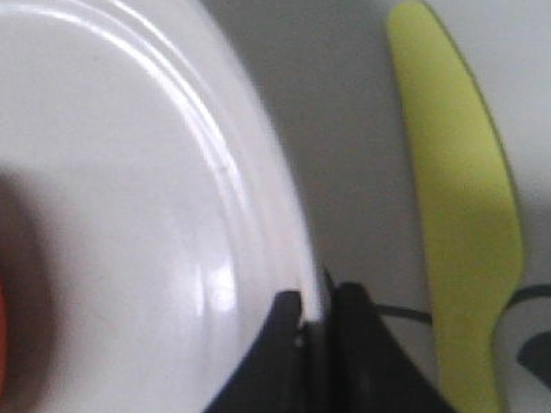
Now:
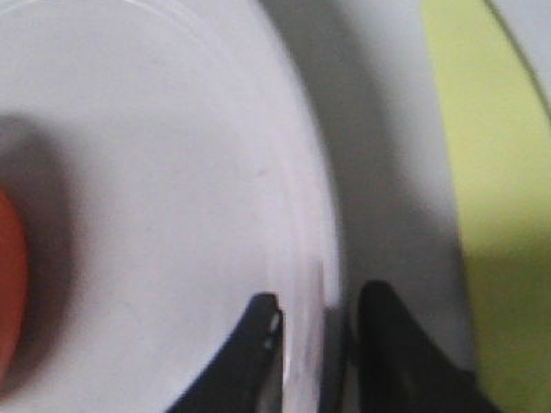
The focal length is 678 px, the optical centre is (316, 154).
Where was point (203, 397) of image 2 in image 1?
on the gripper
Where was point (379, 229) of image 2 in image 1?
[354, 206]
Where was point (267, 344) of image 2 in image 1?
on the gripper
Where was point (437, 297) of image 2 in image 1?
[400, 258]
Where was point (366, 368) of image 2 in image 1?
on the gripper
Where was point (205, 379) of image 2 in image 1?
on the gripper
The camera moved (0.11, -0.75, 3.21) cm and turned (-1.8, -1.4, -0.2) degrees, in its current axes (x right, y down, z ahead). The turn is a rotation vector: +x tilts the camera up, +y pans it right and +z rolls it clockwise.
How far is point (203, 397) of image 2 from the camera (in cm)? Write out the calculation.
In image 1: it moves with the camera, so can't triangulate
Depth ≈ 8.0 cm
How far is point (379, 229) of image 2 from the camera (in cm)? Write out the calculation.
In image 1: (354, 206)
Lens distortion: small
Without the rotation = (354, 206) rotated by (1.8, 1.4, 0.2) degrees = (370, 185)
Shift in y = 185 - 229 = -44 px
Pixels from centre = 185 - 154 = 31 px
Depth = (focal length · move down - pixels from centre · move ahead) / shift = (678 · (-0.75) - 31 · 3.21) / (-44) = (-508.5 - 99.51) / (-44) = -608.01 / (-44) = 13.8 cm
